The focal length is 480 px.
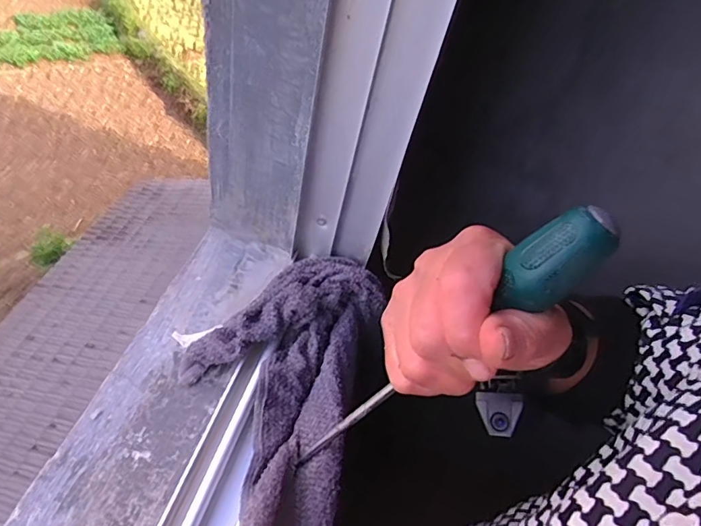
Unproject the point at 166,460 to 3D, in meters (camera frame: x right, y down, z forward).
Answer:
(-0.135, 0.146, 0.351)

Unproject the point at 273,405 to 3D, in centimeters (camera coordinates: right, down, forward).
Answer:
(-5.7, 10.5, 35.4)

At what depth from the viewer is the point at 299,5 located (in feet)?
1.05

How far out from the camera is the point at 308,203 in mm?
432

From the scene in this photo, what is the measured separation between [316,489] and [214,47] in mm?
319

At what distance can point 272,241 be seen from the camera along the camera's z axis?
498 mm

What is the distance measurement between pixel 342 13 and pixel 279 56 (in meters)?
0.07

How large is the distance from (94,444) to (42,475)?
3.6 centimetres

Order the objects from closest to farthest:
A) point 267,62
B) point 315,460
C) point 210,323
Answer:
point 315,460 < point 267,62 < point 210,323

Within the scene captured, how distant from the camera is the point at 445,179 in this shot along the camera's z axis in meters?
0.72

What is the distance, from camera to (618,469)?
0.23m

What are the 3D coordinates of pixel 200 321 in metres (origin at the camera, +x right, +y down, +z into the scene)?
(-0.137, 0.053, 0.437)

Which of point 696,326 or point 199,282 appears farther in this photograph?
point 199,282

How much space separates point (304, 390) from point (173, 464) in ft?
0.36

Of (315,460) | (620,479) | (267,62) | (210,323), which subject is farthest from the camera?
(210,323)

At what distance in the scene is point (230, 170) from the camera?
0.45 meters

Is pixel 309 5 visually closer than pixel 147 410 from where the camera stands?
Yes

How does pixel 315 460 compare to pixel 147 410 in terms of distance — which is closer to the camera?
pixel 315 460

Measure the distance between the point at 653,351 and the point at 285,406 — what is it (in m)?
0.26

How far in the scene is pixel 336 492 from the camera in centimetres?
29.0

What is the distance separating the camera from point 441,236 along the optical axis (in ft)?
2.49

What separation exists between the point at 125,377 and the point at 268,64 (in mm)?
274

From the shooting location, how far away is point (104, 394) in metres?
0.38
